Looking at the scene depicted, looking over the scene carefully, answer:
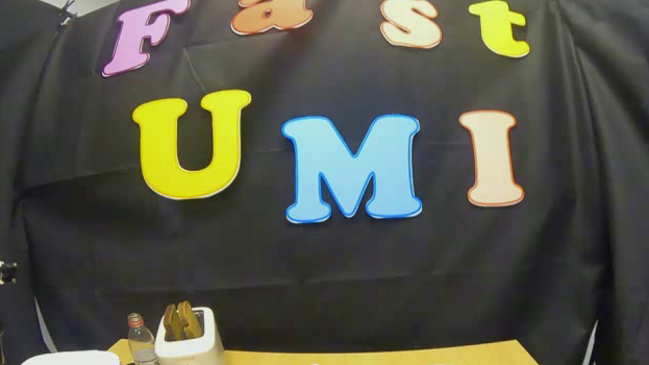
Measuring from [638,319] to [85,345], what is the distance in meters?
1.625

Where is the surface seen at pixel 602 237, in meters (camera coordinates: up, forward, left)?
(-0.133, 0.725, -0.808)

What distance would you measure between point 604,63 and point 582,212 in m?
0.603

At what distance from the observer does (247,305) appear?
802 mm

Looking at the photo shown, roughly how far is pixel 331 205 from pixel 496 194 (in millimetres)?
446

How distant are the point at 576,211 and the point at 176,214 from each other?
1114mm

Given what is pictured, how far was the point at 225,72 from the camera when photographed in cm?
84.6

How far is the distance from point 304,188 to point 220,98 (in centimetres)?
35.3

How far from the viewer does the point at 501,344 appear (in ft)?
2.174

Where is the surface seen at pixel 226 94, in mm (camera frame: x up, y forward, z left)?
(270, 834, 257)

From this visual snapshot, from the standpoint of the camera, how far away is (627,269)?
0.599 meters

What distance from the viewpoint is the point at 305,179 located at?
0.830 metres

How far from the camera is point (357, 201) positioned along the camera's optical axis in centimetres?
82.7

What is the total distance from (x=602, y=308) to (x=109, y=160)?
4.956 feet

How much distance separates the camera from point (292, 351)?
2.594 ft

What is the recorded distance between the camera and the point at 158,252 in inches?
31.78

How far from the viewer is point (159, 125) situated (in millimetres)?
824

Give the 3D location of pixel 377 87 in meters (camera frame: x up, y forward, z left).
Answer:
(0.292, 0.857, -0.132)
